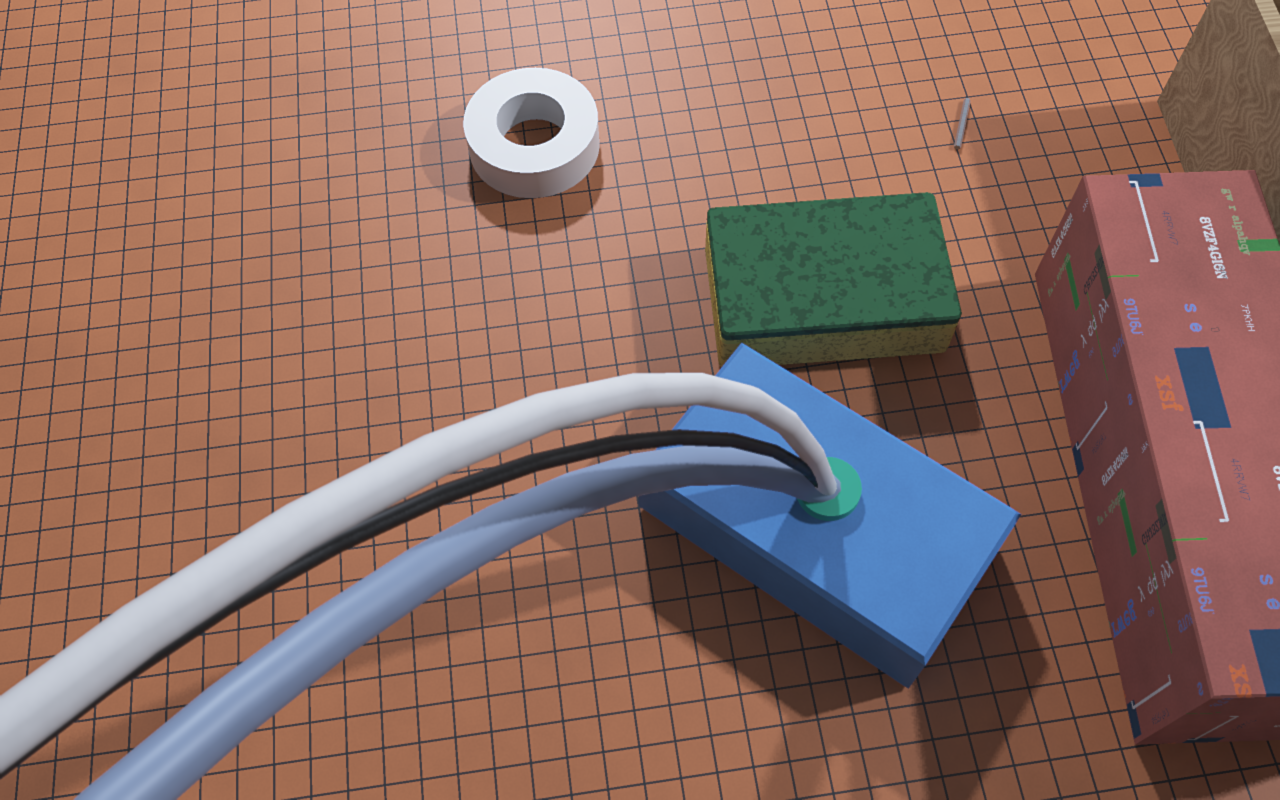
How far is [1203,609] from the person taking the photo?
39.5 cm

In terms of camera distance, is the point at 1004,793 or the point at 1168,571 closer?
the point at 1168,571

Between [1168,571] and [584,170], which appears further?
[584,170]

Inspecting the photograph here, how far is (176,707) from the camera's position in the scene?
45.8 centimetres

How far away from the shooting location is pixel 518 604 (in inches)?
18.69

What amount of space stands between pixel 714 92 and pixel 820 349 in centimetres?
15.8

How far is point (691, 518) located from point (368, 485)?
10.75 inches

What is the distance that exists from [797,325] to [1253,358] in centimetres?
16.8

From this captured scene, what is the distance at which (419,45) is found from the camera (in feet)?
2.001

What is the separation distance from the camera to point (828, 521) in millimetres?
449

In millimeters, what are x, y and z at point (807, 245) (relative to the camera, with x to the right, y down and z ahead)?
(71, -65, 513)

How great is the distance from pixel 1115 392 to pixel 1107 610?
8.5 cm

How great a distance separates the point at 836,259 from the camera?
0.509m

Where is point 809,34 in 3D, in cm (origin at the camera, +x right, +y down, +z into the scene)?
(8.5, -18.4, 60.9)

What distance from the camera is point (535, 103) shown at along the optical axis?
1.892 ft

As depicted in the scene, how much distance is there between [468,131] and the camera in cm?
56.0

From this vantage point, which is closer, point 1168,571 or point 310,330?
point 1168,571
